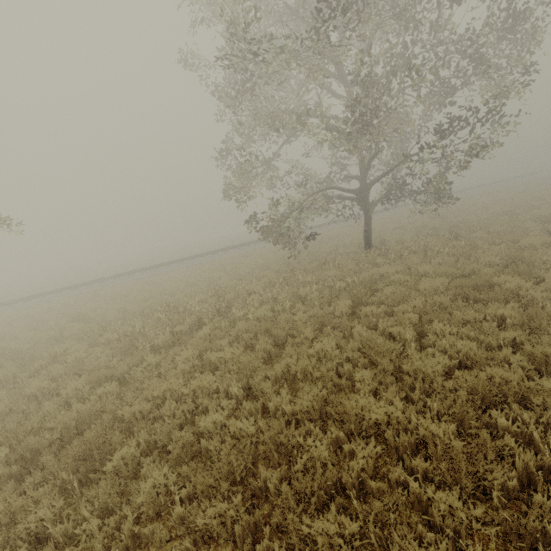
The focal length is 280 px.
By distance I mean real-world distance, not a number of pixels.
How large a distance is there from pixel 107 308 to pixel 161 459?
1179cm

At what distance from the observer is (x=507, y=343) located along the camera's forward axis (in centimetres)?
570

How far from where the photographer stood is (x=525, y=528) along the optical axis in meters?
2.90

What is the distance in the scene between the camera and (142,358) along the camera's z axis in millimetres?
8352

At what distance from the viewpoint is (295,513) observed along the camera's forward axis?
3.32 metres

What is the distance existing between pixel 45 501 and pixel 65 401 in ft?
12.7

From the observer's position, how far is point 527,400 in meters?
4.08

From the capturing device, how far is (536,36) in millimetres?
10531

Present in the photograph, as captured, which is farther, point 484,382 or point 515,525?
point 484,382

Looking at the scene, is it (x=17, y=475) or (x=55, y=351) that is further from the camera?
(x=55, y=351)

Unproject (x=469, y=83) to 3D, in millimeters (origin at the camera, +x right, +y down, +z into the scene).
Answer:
(8319, -8245, 11805)

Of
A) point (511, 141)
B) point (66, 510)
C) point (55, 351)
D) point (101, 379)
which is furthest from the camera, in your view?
point (511, 141)

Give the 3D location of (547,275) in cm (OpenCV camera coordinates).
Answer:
(785, 1, 796)

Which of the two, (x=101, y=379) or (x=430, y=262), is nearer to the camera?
(x=101, y=379)

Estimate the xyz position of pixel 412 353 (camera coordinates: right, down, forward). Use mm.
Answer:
(2823, 1602, 5664)

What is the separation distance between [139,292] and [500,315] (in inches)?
699

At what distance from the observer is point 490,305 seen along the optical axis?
6.95 m

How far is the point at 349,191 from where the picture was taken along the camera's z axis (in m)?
14.8

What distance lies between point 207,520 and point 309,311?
6611 millimetres

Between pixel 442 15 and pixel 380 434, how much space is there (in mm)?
13891

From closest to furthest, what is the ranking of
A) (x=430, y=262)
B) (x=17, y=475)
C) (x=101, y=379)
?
(x=17, y=475) < (x=101, y=379) < (x=430, y=262)

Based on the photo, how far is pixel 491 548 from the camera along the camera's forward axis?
2799 mm

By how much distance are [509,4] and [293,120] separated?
9.11 meters
